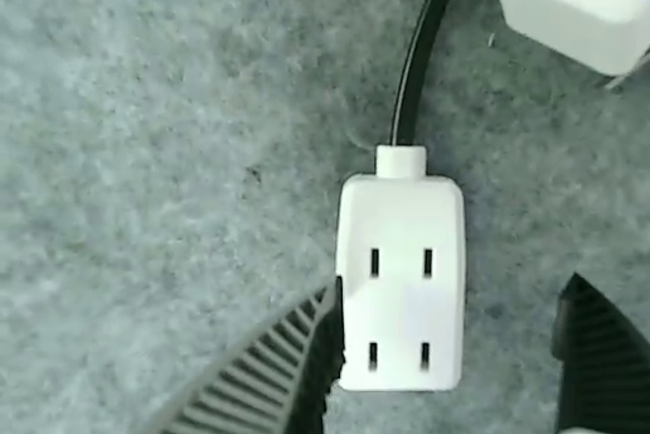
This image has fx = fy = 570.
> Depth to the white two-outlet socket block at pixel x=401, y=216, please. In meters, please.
About 0.117 meters from the camera.
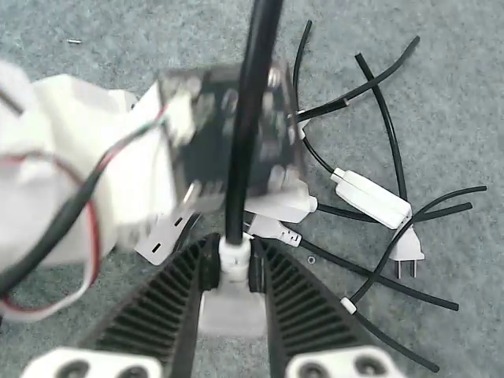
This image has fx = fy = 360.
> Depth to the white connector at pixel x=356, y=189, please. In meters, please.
About 0.254 meters from the camera.
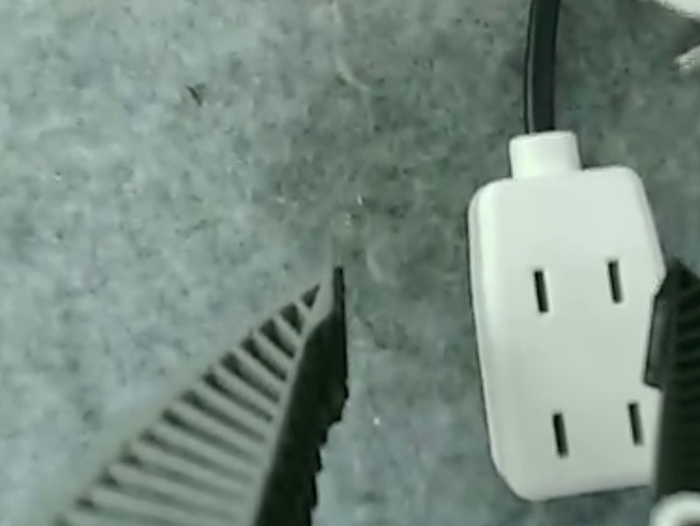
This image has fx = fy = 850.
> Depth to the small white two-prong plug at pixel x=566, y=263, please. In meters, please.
About 0.116 meters from the camera.
